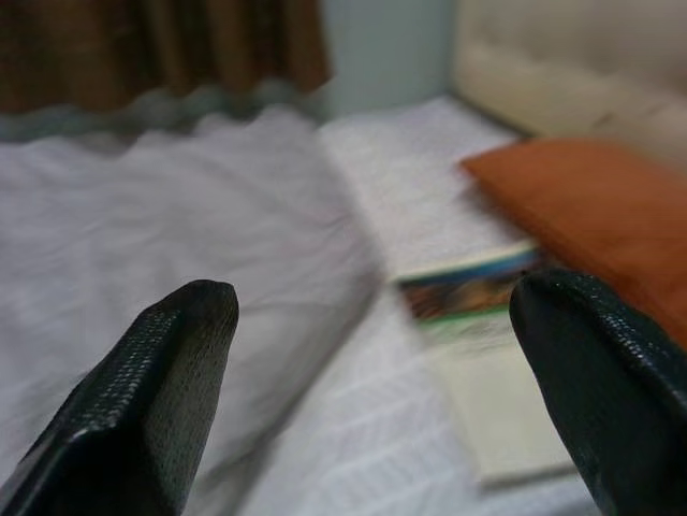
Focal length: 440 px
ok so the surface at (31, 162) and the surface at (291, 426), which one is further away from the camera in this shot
surface at (31, 162)
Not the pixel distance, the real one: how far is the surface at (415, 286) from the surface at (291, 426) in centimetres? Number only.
23.4
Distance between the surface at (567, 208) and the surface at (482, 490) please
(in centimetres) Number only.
33.5
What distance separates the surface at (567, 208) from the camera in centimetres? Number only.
51.8
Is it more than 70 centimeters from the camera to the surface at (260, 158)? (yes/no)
yes
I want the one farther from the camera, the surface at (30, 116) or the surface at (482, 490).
surface at (30, 116)
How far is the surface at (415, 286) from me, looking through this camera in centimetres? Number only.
54.5
